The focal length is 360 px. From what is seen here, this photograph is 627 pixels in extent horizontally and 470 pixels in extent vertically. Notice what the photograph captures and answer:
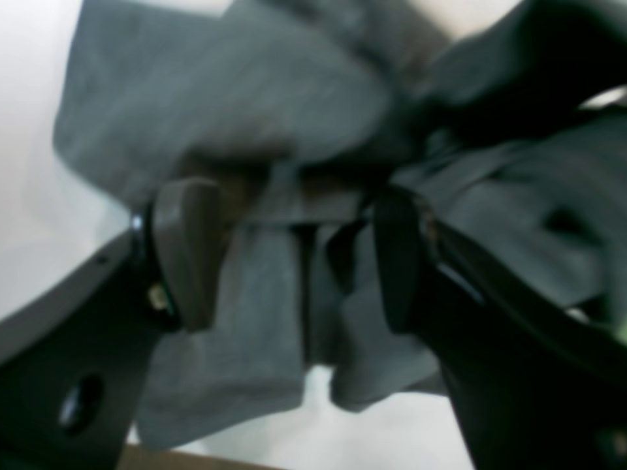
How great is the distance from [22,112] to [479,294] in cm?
21.0

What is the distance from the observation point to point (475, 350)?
0.236 feet

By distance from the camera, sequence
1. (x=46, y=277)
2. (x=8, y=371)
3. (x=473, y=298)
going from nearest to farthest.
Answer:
(x=8, y=371)
(x=473, y=298)
(x=46, y=277)

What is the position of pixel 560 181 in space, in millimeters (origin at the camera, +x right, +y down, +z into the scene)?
(85, -18, 127)

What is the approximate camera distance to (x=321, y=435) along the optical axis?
20.2 cm

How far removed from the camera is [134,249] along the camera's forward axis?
8.0 centimetres

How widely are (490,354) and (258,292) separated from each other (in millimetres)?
111

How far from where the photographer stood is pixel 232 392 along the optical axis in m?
0.160

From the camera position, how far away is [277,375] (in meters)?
0.163

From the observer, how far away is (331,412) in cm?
20.1

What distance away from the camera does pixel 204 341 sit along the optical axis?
16.0cm

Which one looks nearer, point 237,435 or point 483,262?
point 483,262

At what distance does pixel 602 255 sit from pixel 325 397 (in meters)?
0.145

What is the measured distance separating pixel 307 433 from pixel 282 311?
0.086 m

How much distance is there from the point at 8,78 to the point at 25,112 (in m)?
0.018

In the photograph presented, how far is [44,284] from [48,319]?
5.82 inches

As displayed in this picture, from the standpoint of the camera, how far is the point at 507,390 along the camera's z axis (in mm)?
65

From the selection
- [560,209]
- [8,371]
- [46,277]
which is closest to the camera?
[8,371]

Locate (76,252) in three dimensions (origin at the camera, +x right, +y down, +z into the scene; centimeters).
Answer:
(-12.0, 0.9, 17.5)

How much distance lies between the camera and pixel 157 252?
0.081 m

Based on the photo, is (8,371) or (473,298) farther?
(473,298)

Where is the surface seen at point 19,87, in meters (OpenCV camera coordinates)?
(-0.142, -0.072, 0.165)

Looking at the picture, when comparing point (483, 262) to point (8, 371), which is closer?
point (8, 371)
